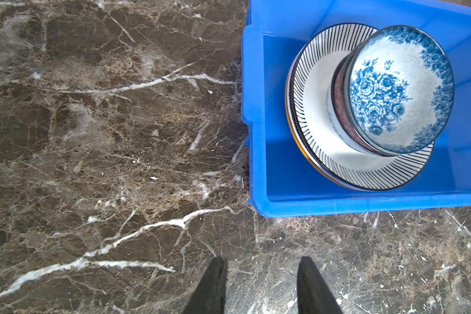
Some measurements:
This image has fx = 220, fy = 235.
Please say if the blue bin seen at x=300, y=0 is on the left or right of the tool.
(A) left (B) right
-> B
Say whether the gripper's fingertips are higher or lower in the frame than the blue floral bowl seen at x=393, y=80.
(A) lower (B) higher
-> A
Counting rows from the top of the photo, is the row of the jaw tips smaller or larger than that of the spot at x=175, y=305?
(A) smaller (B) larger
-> A
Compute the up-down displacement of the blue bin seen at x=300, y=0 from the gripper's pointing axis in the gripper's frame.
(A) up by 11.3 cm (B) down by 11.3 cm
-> A
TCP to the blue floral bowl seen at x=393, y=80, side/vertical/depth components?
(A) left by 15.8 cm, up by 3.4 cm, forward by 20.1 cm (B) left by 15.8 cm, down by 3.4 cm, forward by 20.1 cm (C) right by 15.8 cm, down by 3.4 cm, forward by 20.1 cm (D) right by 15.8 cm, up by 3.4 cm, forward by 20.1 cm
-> D
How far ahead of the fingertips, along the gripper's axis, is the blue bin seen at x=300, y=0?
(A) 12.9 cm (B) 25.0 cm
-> B
